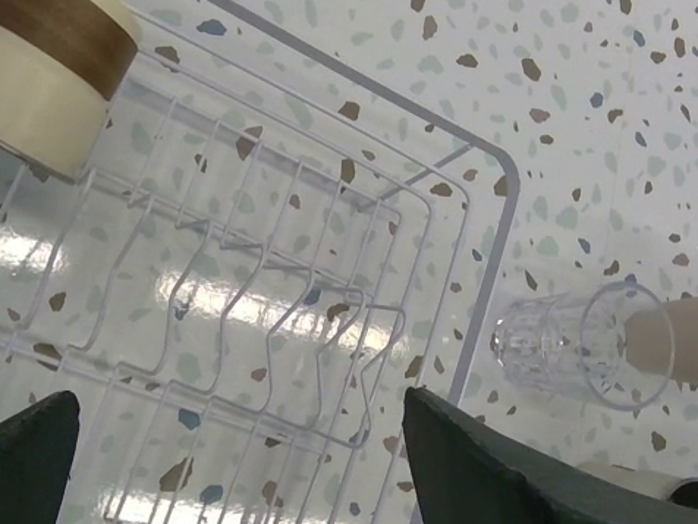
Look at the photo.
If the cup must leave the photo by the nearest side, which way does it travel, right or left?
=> right
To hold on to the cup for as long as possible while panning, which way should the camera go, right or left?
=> right
